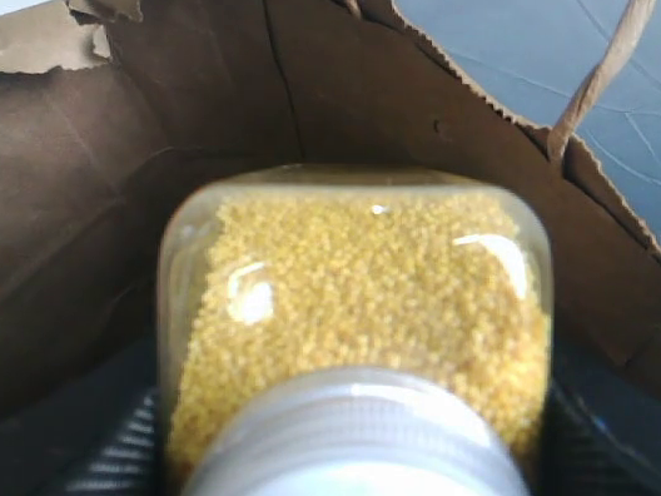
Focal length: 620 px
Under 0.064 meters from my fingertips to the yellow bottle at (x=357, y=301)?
Yep.
